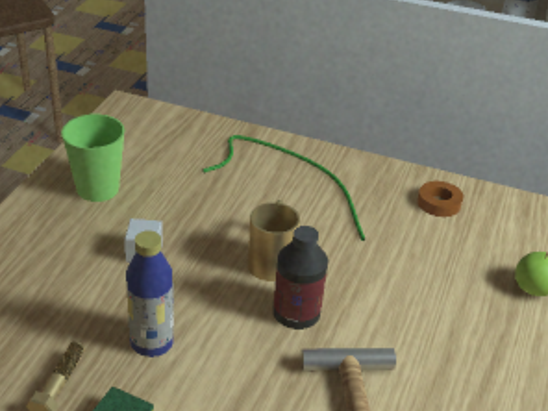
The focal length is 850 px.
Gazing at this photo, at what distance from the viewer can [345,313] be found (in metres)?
1.12

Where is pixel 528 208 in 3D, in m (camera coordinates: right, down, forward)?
(0.375, 0.005, 1.320)

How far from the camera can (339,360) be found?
102.2 cm

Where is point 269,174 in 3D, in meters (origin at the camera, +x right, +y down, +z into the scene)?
(-0.008, -0.048, 1.345)

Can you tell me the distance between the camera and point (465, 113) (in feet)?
4.86

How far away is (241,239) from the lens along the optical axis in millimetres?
1218

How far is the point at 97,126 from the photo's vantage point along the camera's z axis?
1268 mm

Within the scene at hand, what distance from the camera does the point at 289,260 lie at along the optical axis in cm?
103.5

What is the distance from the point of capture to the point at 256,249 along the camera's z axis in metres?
1.13

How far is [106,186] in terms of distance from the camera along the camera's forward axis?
124.8cm

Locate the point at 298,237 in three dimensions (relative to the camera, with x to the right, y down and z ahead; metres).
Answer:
(0.029, 0.039, 1.023)

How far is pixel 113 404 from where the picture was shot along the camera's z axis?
93.8 centimetres

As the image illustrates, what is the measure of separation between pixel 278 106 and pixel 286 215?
483 mm

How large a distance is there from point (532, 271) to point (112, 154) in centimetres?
58.9
